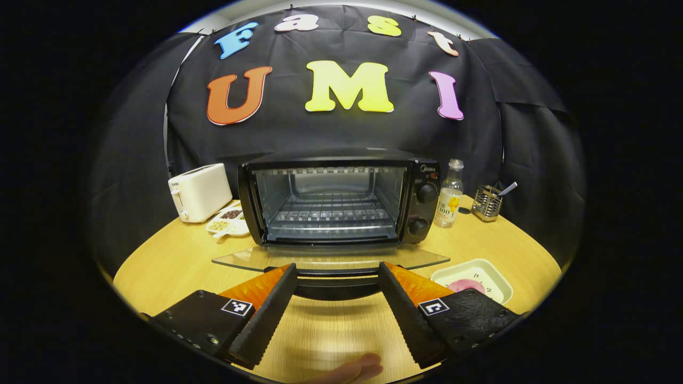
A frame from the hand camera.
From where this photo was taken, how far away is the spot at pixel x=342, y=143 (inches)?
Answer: I'd estimate 22.6 inches.
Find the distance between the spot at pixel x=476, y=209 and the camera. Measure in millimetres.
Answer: Close to 400 millimetres.
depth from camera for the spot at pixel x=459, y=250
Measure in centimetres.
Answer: That's 27.2 centimetres.
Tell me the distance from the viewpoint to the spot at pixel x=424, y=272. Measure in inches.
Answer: That's 9.3 inches.
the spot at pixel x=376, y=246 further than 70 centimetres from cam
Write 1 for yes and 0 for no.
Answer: 0
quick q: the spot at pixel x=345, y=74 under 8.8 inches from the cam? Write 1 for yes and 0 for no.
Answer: 0
